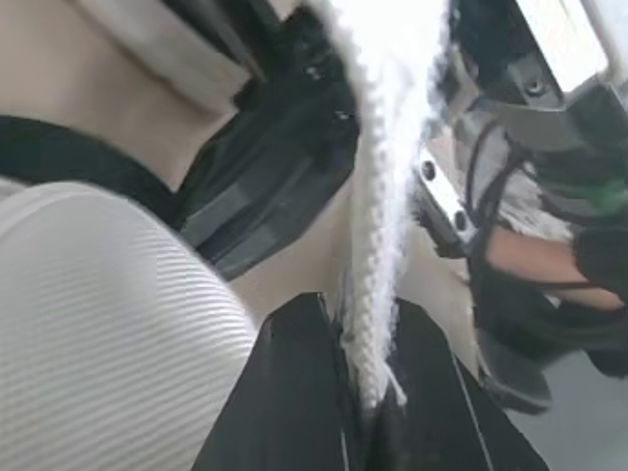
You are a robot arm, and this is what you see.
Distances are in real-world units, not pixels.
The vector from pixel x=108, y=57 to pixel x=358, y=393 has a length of 21 centimetres.
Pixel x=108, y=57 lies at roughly 25 centimetres from the camera.
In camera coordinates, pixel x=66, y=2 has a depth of 25 centimetres.
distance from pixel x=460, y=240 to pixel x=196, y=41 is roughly 12 centimetres
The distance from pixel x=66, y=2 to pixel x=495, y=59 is 15 centimetres.
